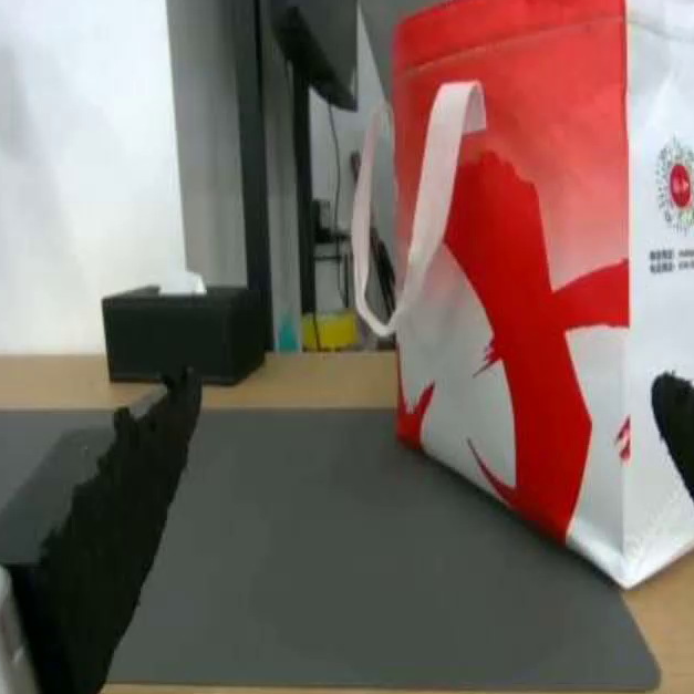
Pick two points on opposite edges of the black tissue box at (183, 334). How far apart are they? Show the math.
True size ≈ 22.6 cm
Endpoints: (105, 334), (264, 336)
Size in the image = √((264 - 105)² + (336 - 334)²) = 159 px
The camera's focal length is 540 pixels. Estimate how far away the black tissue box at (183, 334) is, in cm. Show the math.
Depth = focal length · true size / size in the image = 540 · 22.6 / 159 = 76.8 cm
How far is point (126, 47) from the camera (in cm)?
86.5
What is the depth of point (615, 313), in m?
0.331
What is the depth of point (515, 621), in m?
0.341
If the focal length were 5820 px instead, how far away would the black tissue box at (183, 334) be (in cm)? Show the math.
Depth = focal length · true size / size in the image = 5820 · 22.6 / 159 = 827.2 cm
